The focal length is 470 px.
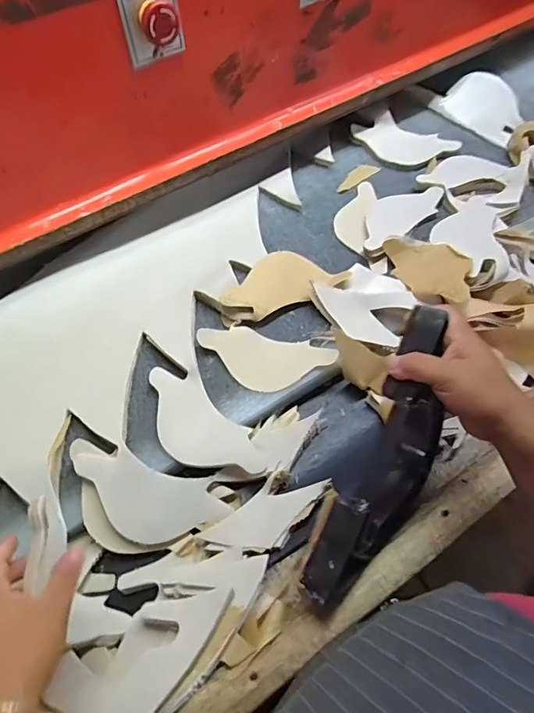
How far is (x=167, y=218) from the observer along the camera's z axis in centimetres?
68.3

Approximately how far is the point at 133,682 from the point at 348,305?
437 mm

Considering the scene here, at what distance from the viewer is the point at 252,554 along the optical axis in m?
0.47

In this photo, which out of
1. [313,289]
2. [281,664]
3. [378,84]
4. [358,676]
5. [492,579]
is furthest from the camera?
[492,579]

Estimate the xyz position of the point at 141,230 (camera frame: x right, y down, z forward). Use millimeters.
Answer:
(-181, -182, 681)

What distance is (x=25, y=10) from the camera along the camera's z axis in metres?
0.41

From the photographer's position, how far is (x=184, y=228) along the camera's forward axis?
2.150ft

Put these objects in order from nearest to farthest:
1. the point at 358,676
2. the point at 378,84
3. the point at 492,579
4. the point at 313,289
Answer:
the point at 358,676, the point at 313,289, the point at 378,84, the point at 492,579

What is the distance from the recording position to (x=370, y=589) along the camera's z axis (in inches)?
16.78

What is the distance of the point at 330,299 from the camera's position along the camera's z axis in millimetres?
573

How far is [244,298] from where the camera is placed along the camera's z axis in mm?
579

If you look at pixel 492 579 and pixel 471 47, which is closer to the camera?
pixel 471 47

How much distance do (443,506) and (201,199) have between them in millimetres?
514

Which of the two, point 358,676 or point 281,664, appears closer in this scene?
point 358,676

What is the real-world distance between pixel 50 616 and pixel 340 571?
22.6 cm

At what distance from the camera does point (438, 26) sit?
0.67 meters

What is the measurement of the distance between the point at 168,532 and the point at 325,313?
30.6 cm

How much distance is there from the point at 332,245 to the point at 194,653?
497 mm

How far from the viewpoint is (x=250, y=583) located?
0.44m

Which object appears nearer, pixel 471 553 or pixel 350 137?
pixel 350 137

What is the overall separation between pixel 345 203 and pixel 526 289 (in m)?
0.27

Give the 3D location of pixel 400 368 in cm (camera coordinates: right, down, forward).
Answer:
(11.6, 1.1, 41.0)

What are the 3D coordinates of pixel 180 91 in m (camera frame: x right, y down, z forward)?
(-0.105, -0.322, 0.576)
